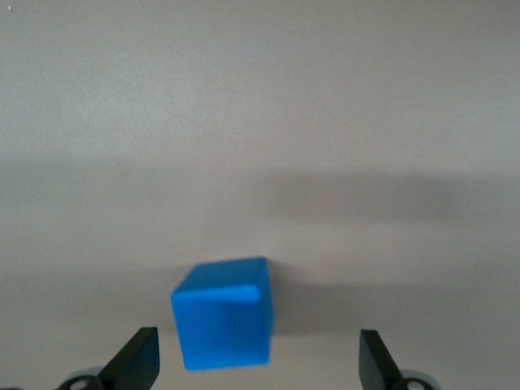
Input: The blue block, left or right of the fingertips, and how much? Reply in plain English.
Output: Roughly 0.9 inches left for the blue block.
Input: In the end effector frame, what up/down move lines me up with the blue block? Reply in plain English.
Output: 0.3 inches up in the wrist view.
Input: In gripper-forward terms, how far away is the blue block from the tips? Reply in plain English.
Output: Approximately 0.9 inches.
